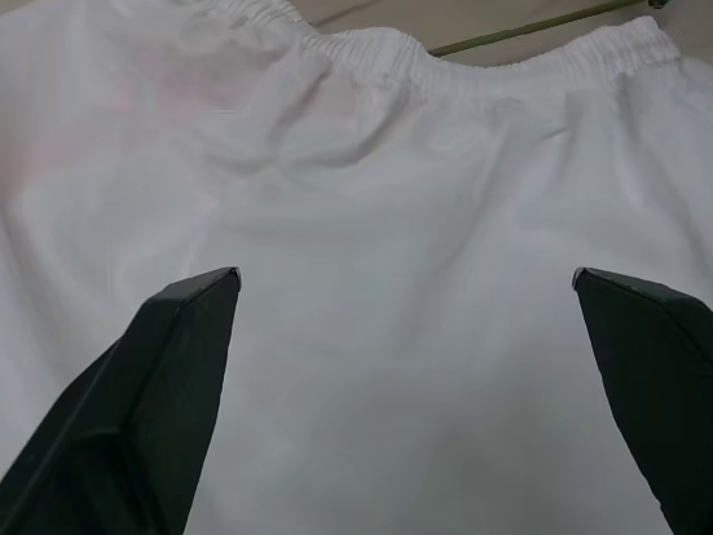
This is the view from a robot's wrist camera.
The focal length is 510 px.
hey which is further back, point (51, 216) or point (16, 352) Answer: Point (51, 216) is the farther one.
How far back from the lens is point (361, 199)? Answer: It's roughly 20.1 cm from the lens.
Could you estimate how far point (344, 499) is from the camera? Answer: I'd say 14.6 cm.
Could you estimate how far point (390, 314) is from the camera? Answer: The depth is 17.7 cm.
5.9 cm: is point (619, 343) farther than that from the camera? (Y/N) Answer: Y
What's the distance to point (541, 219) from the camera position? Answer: 19.9 cm or so.
